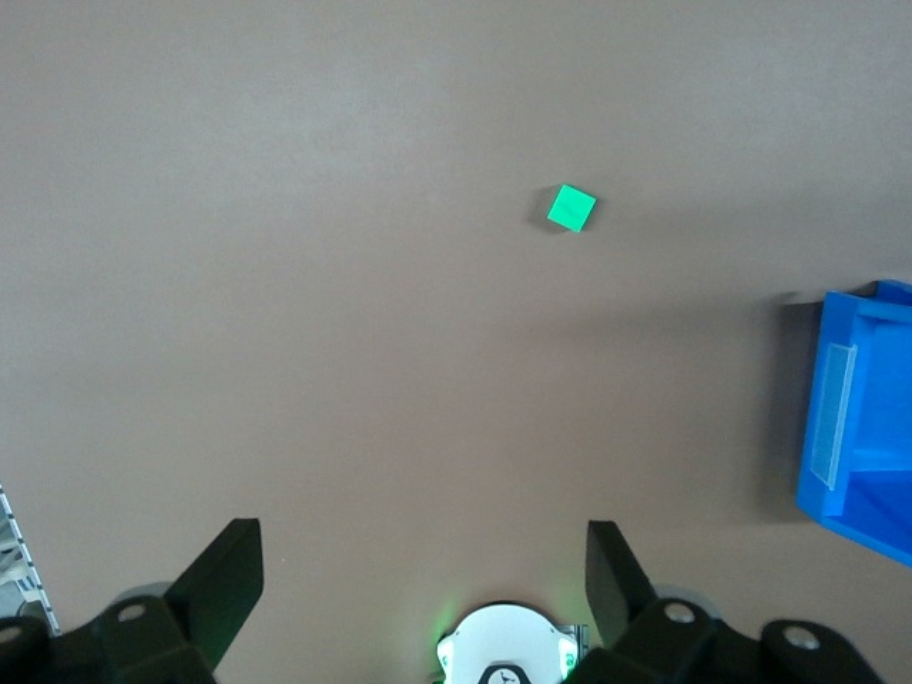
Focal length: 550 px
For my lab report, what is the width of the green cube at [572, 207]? Roughly 3.7 cm
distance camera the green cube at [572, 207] Roughly 55.1 cm
